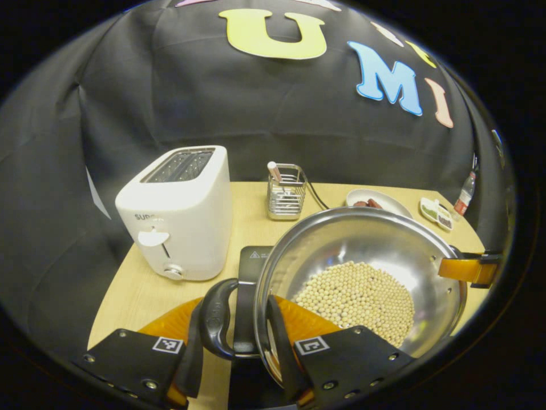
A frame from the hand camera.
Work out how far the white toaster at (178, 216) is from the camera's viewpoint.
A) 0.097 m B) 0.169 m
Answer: B)
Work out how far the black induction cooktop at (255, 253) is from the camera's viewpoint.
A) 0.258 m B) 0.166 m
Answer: A)
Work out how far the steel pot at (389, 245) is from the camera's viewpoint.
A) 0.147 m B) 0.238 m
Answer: B)
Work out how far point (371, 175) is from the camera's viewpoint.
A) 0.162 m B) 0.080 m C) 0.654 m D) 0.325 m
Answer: C)
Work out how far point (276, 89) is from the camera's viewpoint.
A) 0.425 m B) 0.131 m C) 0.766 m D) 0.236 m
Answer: A)
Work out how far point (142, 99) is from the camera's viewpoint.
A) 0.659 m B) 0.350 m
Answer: B)
